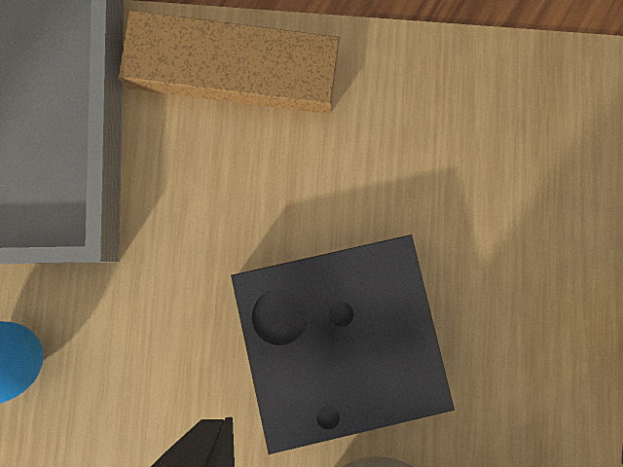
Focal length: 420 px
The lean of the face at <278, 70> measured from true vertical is 90°.
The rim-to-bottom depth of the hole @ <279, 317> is 1.2 cm.
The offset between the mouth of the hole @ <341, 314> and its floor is 1.4 cm.
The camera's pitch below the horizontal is 85°.
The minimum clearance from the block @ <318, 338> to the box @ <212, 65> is 7.8 cm.
